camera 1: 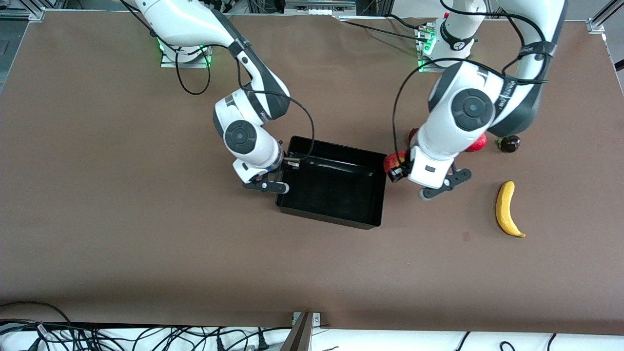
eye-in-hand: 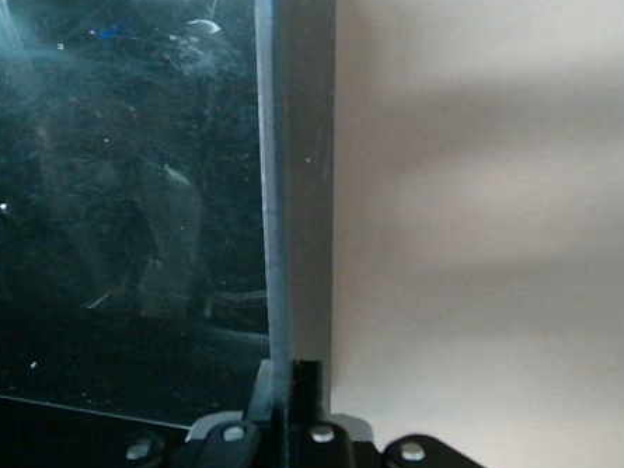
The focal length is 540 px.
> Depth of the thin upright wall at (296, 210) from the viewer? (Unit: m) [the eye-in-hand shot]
0.125 m
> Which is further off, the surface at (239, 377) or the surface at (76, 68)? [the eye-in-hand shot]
The surface at (239, 377)
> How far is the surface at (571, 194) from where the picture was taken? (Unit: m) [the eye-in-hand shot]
0.213 m
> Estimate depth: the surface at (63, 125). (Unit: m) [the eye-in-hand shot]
0.234 m
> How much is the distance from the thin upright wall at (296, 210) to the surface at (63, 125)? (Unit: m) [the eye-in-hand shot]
0.157 m
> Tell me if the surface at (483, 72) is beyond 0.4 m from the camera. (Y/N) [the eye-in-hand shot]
N
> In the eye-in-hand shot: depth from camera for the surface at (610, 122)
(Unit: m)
0.201 m
